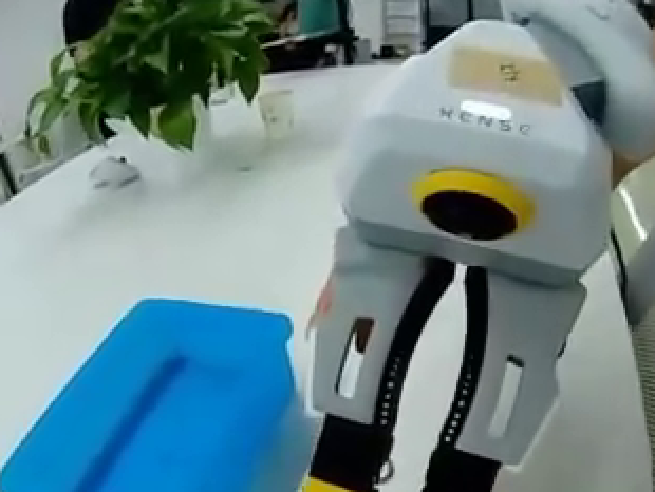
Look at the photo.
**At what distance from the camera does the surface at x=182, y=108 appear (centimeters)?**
58.1 centimeters

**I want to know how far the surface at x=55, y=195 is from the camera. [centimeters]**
81.1 centimeters

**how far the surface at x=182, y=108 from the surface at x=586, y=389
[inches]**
22.6 inches

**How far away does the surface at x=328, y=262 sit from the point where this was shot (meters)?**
0.408 meters

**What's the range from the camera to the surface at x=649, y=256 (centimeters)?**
31.2 centimeters

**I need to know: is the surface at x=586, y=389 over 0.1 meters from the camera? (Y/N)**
Y

